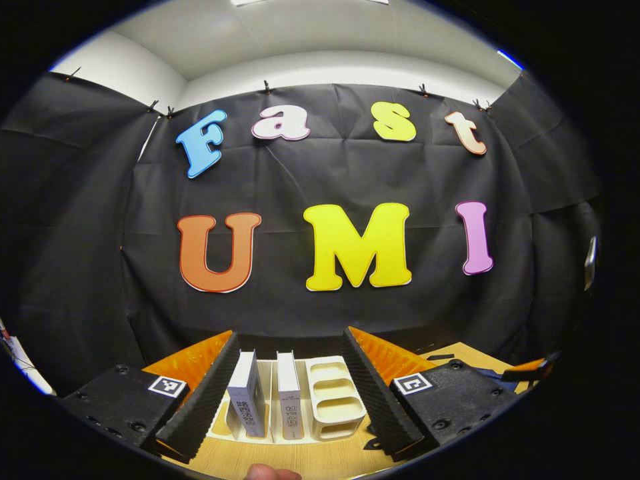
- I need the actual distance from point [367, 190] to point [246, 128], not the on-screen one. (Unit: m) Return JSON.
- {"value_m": 0.528}
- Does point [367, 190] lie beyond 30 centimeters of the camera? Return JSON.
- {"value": true}
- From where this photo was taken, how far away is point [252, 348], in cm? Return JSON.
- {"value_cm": 57.5}
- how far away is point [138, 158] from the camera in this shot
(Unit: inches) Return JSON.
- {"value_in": 22.5}
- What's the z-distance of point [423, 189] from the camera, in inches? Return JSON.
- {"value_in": 26.1}
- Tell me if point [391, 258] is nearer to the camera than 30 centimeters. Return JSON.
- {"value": false}
